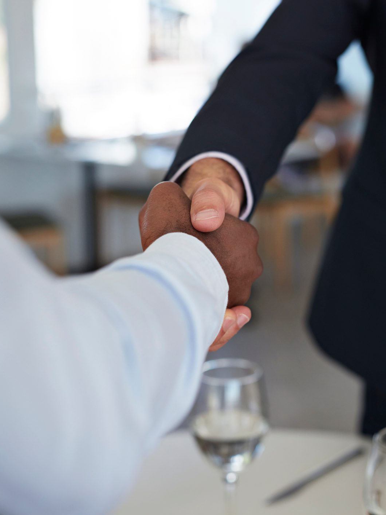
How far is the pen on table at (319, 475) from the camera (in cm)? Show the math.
Opposite edges: (266, 504), (366, 447)
True span ≈ 13.9 cm
Apparent span = √((366 - 266)² + (504 - 447)²) = 115 px
Focal length ≈ 690 px
Distance = focal length · true span / apparent span = 690 · 13.9 / 115 = 83.4 cm
